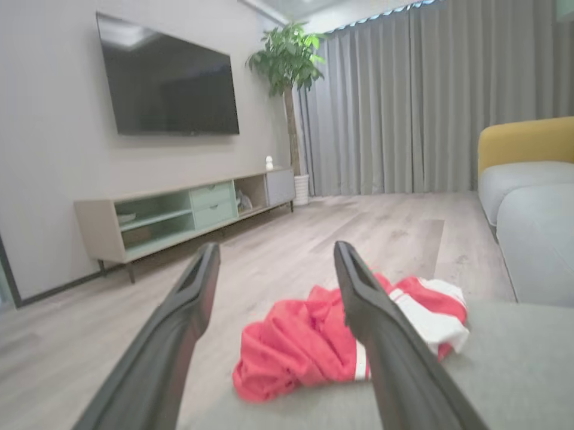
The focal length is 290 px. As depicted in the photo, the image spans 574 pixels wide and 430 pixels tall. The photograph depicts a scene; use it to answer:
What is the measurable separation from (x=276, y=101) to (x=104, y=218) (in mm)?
2526

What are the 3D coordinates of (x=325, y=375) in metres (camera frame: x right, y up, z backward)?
(0.041, -0.170, -0.301)

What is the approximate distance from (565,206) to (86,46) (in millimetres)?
2443

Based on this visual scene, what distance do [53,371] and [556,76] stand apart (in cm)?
422.3

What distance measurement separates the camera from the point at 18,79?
1.428 m

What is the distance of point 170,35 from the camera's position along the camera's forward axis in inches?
83.71

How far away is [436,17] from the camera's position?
3.119 meters

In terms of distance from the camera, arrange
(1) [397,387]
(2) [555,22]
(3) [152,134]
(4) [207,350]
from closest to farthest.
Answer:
(1) [397,387], (4) [207,350], (3) [152,134], (2) [555,22]

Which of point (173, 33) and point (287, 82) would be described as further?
point (287, 82)

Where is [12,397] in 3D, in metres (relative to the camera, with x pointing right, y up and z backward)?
(-0.853, -0.568, -0.807)

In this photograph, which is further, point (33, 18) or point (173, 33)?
point (173, 33)

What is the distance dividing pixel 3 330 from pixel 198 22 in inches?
101.09

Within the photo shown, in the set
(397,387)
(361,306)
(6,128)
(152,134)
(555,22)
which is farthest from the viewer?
(555,22)

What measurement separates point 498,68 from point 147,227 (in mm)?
3569

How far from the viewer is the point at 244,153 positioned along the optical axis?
2.977 metres

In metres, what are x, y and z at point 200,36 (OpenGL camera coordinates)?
(-0.739, 1.520, -2.489)

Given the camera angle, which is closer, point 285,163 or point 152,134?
point 152,134

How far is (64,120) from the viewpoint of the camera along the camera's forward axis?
161.7 cm

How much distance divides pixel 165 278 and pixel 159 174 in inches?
33.73

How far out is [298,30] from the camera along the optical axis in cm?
309.9

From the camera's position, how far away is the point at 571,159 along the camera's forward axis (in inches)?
84.53

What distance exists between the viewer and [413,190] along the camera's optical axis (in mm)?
3541

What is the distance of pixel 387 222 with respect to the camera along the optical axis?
233.9 centimetres
